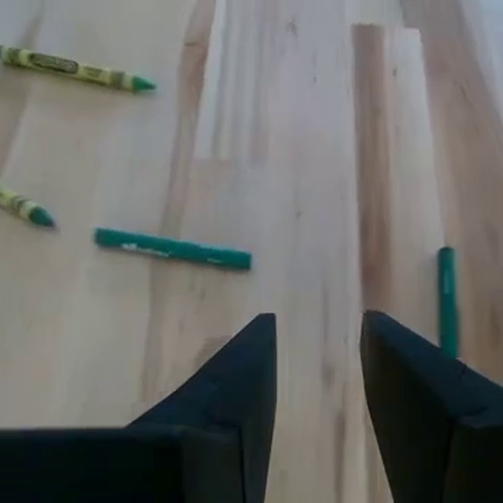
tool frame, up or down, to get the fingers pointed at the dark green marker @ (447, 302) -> down
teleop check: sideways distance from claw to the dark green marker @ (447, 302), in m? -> 0.071 m right
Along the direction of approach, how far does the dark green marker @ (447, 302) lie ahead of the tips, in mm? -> 94 mm
